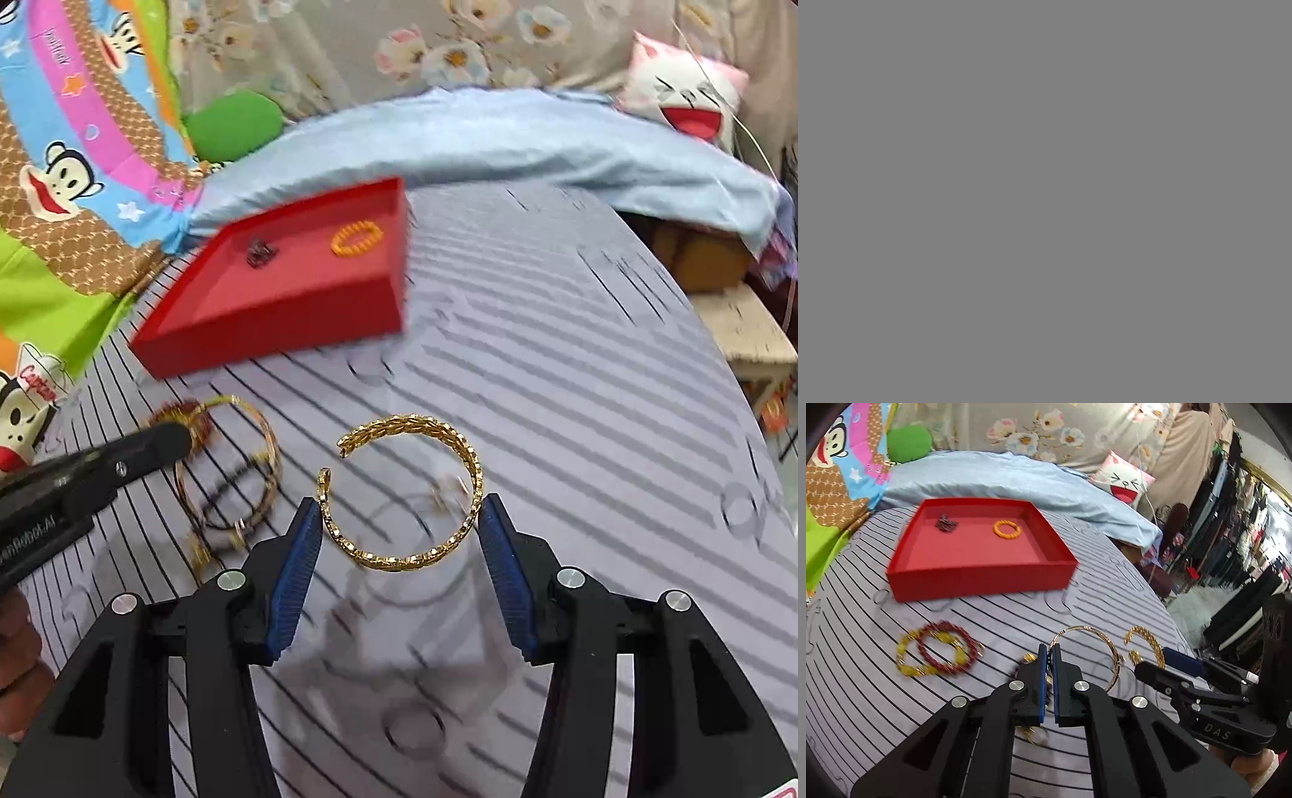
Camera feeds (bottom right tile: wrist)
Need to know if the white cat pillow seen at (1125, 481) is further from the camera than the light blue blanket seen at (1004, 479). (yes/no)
yes

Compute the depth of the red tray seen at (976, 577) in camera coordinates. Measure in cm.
Approximately 19.7 cm.

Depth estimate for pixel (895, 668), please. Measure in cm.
Pixel (895, 668) sits about 13.1 cm away.

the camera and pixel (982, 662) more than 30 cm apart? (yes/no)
no

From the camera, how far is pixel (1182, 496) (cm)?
105.5 cm from the camera.

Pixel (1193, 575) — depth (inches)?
It's about 82.8 in away.

